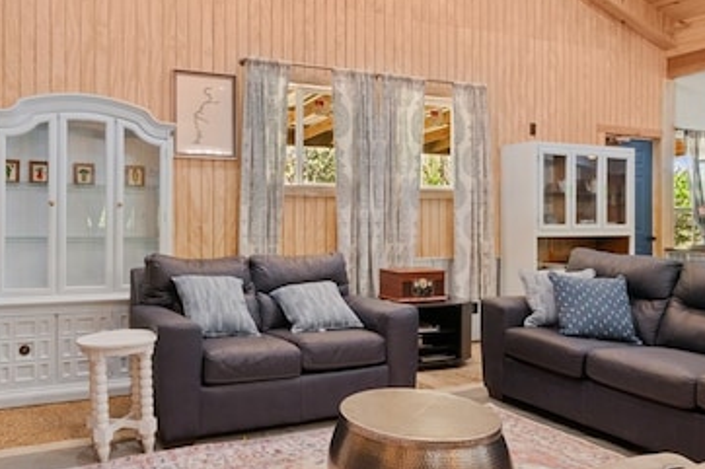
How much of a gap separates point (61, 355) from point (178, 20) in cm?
247

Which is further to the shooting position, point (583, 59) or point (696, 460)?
point (583, 59)

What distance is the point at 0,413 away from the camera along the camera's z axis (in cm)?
345

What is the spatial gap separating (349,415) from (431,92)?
373cm

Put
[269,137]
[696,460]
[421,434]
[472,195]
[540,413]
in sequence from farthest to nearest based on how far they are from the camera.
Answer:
[472,195], [269,137], [540,413], [696,460], [421,434]

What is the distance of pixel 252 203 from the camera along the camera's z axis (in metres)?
4.62

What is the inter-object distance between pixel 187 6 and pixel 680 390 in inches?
150

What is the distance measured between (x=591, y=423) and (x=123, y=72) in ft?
11.9

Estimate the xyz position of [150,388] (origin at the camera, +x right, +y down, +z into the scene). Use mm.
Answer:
(-994, 754, 2993)

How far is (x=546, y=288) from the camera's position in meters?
4.05

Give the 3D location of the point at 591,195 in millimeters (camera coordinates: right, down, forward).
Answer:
(2109, -360, 5992)

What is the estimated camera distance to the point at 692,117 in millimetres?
7995

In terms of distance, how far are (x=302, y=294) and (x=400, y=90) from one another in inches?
87.6

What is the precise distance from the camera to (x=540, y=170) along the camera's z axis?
18.5 feet

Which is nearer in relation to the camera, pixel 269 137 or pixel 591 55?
pixel 269 137

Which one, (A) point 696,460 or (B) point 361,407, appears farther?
(A) point 696,460

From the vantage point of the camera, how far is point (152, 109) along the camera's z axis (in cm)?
433

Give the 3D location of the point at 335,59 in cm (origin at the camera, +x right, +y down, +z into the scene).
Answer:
(-15, -142, 506)

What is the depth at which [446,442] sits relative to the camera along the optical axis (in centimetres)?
222

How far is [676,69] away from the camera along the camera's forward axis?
683 centimetres

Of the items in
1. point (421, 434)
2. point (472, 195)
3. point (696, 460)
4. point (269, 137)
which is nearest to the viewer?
point (421, 434)

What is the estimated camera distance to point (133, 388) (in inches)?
120

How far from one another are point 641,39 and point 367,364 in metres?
5.00
